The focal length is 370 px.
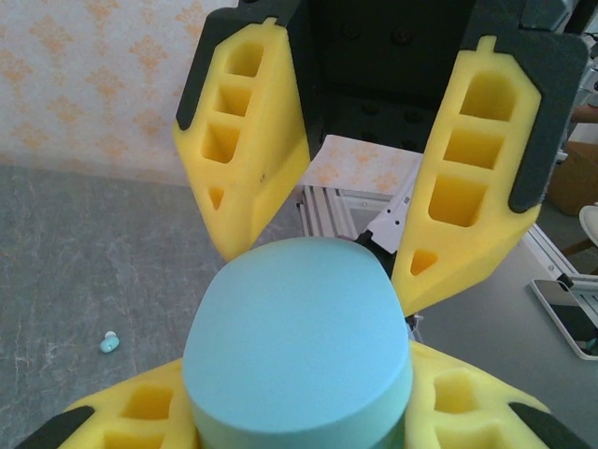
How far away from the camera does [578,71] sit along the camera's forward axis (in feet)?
0.254

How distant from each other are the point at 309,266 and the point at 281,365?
32 millimetres

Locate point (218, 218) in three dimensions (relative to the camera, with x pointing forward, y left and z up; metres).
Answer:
(0.095, 0.020, 0.002)

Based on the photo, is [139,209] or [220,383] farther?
[139,209]

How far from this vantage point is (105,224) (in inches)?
23.38

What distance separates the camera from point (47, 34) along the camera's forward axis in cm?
56.5

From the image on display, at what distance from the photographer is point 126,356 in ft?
1.456

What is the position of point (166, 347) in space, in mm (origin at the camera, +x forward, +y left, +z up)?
(463, 162, -154)

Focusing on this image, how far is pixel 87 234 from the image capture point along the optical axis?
569 mm

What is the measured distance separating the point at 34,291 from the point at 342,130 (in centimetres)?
50.4

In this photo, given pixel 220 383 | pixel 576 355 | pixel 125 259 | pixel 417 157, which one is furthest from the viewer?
pixel 417 157

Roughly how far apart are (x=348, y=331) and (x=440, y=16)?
9.1 cm

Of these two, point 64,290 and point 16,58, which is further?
point 16,58

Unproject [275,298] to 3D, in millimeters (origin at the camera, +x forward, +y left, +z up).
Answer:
(76, 4, -15)

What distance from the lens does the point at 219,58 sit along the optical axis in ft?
0.340

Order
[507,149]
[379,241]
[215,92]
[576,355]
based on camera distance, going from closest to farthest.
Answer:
[507,149] < [215,92] < [379,241] < [576,355]

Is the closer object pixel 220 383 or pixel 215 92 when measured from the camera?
pixel 220 383

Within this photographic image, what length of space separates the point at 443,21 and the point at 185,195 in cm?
63.7

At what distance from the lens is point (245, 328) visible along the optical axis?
0.067 meters

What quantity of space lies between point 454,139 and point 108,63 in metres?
0.668

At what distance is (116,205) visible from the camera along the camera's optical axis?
0.631 metres

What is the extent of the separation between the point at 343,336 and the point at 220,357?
21 millimetres

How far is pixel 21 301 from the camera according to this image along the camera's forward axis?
46.5 centimetres
